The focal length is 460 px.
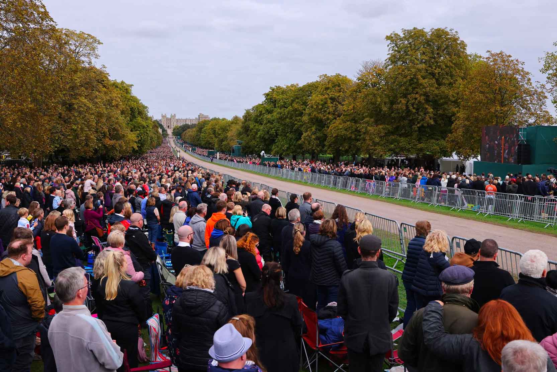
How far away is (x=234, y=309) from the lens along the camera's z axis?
5.04 metres

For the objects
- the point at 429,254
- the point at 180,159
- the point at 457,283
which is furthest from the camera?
the point at 180,159

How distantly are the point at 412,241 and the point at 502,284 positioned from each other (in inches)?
61.0

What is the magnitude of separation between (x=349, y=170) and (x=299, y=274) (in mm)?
27813

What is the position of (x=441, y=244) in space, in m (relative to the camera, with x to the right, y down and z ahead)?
(2.04, 0.73, 5.80)

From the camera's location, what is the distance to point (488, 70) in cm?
3666

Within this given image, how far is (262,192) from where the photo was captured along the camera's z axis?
13039 millimetres

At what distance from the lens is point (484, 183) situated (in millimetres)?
21781

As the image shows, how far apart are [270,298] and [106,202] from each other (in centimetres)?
1172

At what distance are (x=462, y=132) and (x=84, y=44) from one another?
4024 centimetres

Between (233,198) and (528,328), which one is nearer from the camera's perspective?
(528,328)

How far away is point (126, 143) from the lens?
58.3 m

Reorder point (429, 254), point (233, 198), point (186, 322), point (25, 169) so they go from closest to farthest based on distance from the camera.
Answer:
point (186, 322), point (429, 254), point (233, 198), point (25, 169)

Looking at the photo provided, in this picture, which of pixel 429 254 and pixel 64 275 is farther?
pixel 429 254

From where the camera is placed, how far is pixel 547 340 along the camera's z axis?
3.42 metres

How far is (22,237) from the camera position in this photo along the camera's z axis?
19.3 ft

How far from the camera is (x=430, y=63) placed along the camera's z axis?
135 ft

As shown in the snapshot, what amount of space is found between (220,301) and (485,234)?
13707 mm

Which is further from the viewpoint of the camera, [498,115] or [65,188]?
[498,115]

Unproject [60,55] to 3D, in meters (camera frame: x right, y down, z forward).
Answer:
(-16.71, -9.98, 35.47)

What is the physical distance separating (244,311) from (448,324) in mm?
2655

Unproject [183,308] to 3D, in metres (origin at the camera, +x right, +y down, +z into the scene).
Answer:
(-0.91, 1.17, 4.41)

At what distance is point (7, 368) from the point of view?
4.57 m
